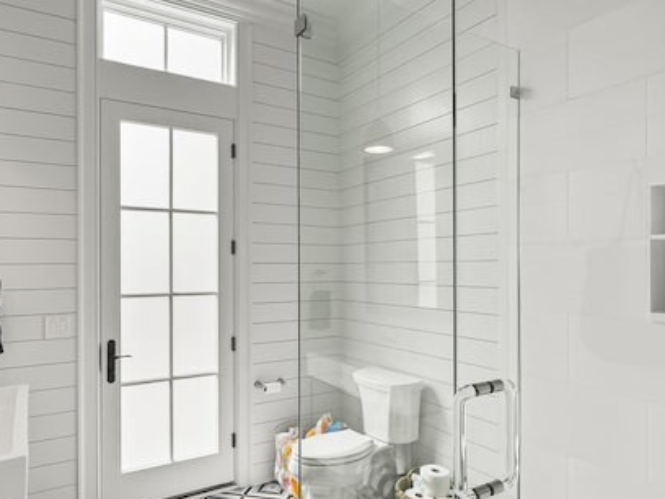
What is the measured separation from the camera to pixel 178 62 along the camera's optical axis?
2.90 metres

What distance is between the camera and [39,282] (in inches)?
94.5

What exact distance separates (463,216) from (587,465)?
0.87 meters

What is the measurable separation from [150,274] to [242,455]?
3.79 feet

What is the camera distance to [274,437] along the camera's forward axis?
3.00 metres

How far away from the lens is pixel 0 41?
2372 millimetres

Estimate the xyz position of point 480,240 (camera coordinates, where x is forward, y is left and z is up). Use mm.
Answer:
(1503, -422, 24)

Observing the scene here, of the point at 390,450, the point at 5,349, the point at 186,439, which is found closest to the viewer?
the point at 390,450

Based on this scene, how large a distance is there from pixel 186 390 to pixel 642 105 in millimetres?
2415

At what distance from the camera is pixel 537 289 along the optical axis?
5.54 ft

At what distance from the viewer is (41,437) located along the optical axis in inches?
93.2

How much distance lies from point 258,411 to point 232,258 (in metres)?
0.90

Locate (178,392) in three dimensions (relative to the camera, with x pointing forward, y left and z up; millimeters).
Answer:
(2758, 839, -777)

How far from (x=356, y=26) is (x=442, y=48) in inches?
11.6

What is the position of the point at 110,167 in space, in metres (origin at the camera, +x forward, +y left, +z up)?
(2.60, 1.13, 0.41)

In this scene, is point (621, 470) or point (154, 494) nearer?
point (621, 470)

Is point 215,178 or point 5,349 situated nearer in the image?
point 5,349

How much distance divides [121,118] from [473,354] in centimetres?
213

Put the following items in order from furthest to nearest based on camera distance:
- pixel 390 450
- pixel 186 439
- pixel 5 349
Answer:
1. pixel 186 439
2. pixel 5 349
3. pixel 390 450

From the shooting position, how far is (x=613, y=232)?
1517mm

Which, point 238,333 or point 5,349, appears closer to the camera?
point 5,349

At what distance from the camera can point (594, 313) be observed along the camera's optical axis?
157 cm

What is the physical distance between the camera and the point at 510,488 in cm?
166
